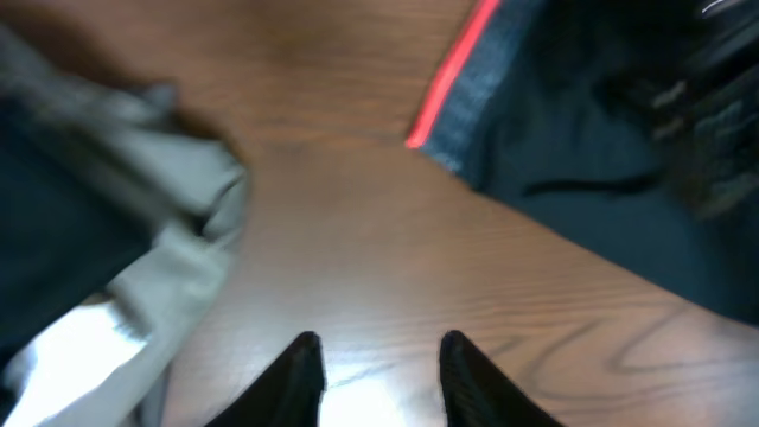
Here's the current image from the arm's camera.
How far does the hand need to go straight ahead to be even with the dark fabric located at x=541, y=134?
27.2 cm in the pointing direction.
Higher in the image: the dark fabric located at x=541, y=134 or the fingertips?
In the image, the dark fabric located at x=541, y=134 appears higher than the fingertips.
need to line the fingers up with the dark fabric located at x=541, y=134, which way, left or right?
I'm going with right.
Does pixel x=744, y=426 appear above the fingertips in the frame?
No.
